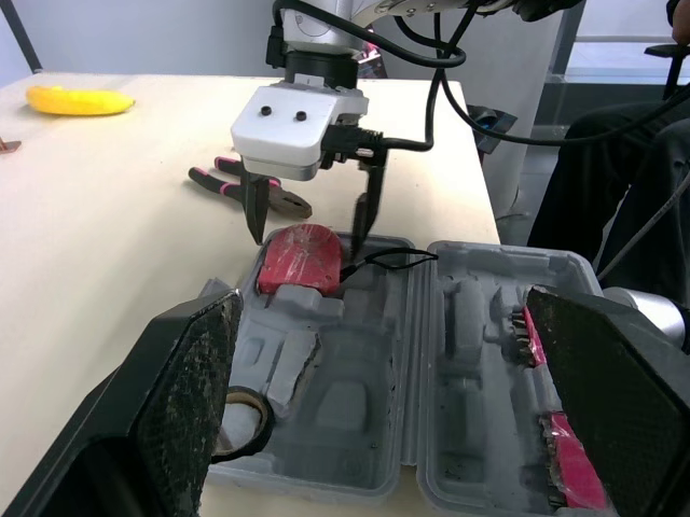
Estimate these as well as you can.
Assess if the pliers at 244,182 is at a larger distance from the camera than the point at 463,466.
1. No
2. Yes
2.
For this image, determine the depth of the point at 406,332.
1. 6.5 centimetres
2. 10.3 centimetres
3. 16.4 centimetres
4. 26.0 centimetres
4.
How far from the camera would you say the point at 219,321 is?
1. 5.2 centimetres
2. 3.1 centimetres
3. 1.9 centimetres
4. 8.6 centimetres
4.
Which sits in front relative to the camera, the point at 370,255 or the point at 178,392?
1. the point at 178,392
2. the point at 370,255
1.
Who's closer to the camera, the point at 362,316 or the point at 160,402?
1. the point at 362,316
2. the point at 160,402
2.
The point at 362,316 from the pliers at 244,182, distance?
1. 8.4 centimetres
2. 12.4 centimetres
2.
